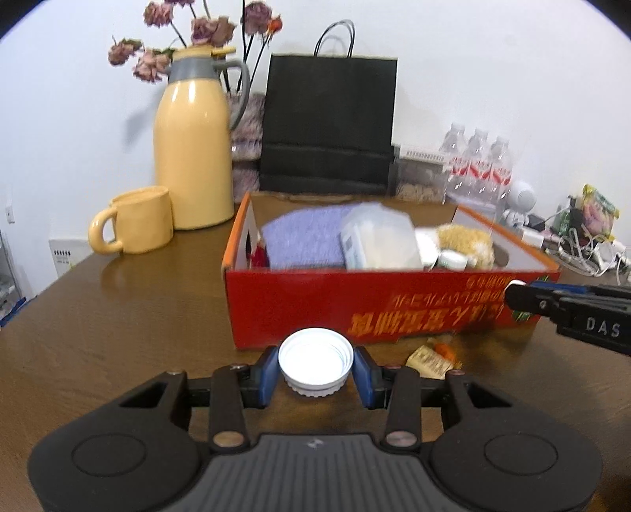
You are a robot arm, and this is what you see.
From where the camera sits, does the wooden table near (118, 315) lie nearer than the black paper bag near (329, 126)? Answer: yes
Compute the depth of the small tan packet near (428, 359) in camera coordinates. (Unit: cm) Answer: 20
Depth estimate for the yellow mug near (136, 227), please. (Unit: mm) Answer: 343
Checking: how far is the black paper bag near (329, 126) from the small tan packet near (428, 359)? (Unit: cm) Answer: 47
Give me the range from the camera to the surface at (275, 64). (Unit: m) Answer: 0.45
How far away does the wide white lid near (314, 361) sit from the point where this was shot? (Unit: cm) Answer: 15
